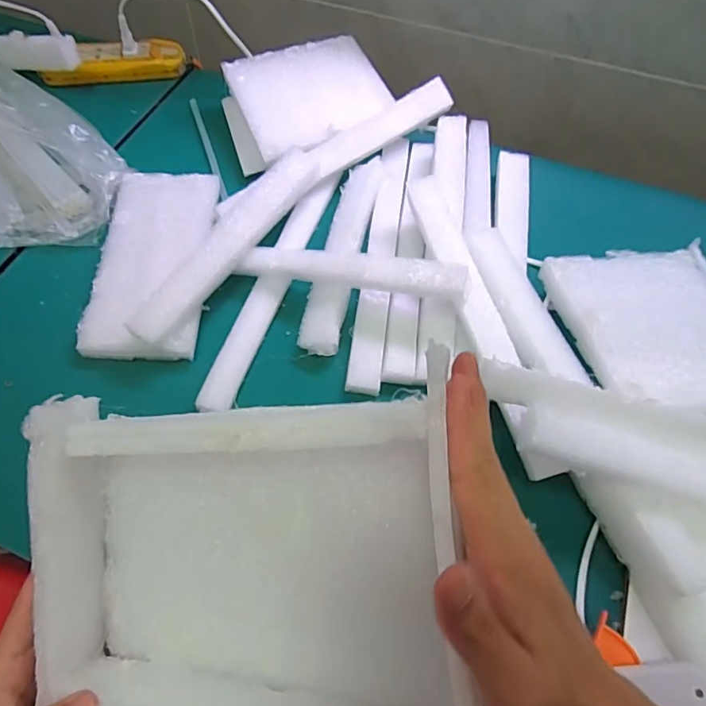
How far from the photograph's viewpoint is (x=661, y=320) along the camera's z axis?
0.447m

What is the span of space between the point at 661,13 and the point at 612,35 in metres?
0.050

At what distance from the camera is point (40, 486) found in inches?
9.60

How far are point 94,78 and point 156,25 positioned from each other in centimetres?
22.0

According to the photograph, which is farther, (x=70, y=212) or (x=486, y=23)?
(x=486, y=23)

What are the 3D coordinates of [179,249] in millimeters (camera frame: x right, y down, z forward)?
(-177, -105, 520)

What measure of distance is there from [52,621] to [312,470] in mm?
153

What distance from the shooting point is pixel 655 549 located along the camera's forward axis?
13.82 inches

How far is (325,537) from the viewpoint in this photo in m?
0.251

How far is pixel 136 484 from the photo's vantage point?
28.1cm

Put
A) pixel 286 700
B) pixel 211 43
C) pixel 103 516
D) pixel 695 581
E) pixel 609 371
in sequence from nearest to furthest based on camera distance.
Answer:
pixel 286 700 < pixel 103 516 < pixel 695 581 < pixel 609 371 < pixel 211 43

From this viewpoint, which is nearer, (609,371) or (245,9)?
(609,371)

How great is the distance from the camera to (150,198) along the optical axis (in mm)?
536

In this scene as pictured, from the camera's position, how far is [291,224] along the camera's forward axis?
0.543m

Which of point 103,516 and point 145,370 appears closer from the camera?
point 103,516

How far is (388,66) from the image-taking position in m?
0.768

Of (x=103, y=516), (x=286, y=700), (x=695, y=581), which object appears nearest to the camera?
(x=286, y=700)

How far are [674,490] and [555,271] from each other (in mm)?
213

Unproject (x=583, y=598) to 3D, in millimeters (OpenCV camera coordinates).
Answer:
(165, 177, 373)

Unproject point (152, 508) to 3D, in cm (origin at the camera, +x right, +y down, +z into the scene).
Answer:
(-11.2, 8.7, 28.0)

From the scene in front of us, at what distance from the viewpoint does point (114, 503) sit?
28.2 centimetres

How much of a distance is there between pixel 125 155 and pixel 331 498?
526 millimetres

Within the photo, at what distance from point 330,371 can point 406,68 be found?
0.536m
